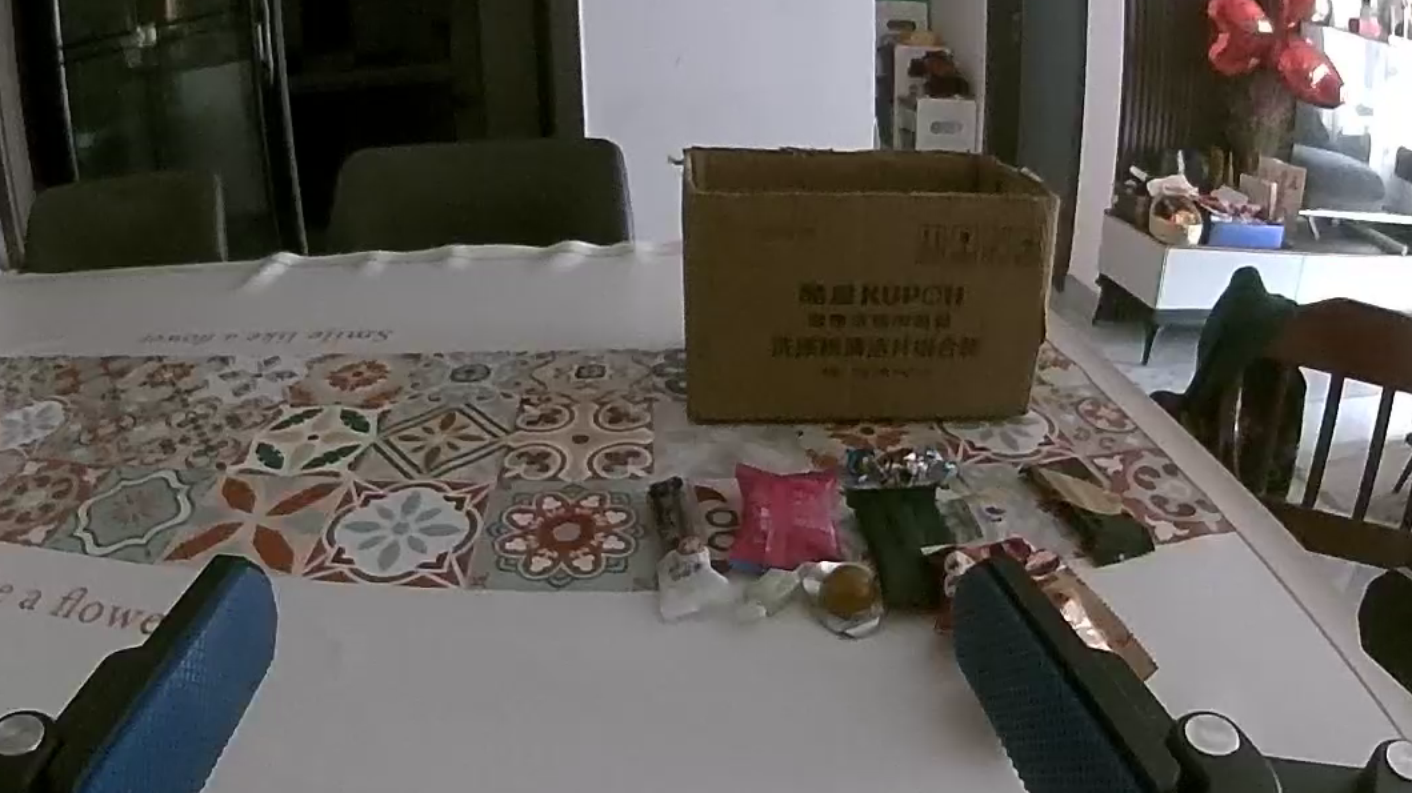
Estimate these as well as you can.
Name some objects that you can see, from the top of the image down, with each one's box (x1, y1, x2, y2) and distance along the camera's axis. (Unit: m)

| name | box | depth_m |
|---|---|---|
| dark grey chair | [329, 139, 632, 252] | 0.966 |
| brown cardboard box | [683, 148, 1057, 421] | 0.474 |
| brown cardboard box | [1255, 155, 1307, 221] | 2.010 |
| dark grey chair | [23, 171, 229, 273] | 0.967 |
| round brown candy | [820, 562, 879, 620] | 0.348 |

